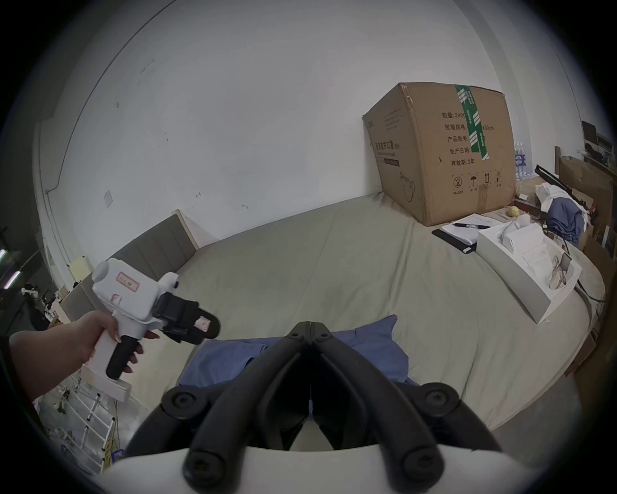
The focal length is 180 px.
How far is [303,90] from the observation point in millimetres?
833

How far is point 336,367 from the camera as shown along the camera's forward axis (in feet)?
0.22

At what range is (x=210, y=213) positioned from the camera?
1.26 metres

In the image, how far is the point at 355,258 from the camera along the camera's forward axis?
1.787 feet

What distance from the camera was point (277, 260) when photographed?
2.276 feet

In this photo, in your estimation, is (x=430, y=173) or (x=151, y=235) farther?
(x=151, y=235)

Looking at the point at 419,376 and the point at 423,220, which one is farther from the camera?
the point at 423,220

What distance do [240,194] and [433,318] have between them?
1254 millimetres

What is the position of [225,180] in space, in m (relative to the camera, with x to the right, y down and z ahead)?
(-0.576, -0.466, 1.139)

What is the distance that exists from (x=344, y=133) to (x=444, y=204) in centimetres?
73.6

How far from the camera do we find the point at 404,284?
0.39 meters

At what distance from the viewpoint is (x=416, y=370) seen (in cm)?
21.4

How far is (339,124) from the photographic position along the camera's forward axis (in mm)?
929

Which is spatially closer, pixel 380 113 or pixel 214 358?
pixel 214 358

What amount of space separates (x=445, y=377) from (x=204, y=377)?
0.46 meters

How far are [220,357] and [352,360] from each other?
39.9cm

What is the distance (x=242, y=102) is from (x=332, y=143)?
0.65 metres

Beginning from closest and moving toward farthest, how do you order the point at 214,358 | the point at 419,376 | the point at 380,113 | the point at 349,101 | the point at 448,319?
the point at 419,376 → the point at 448,319 → the point at 214,358 → the point at 380,113 → the point at 349,101

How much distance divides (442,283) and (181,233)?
1.61 metres

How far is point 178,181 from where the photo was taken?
3.762 feet

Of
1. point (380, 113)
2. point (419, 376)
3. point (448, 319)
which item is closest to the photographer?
point (419, 376)

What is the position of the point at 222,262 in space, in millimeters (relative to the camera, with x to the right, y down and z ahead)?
(-442, 79, 874)

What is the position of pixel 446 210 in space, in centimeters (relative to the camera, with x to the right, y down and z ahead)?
(49.5, -13.2, 52.5)
